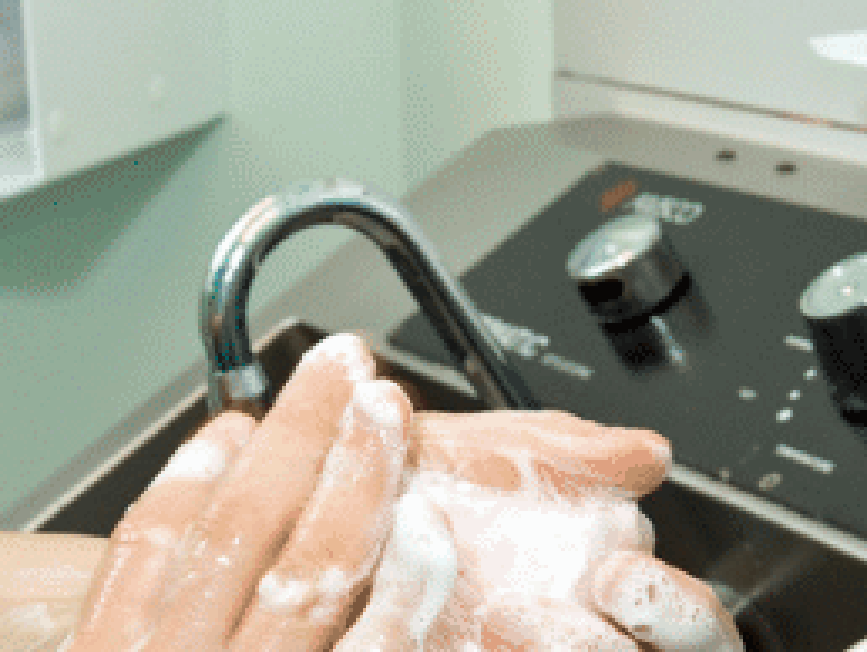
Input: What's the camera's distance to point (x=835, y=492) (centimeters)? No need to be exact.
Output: about 109 centimeters
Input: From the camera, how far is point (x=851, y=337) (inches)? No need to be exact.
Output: about 43 inches
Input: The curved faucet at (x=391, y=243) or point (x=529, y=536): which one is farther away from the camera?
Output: the curved faucet at (x=391, y=243)
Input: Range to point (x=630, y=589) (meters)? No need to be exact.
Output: about 1.00 meters
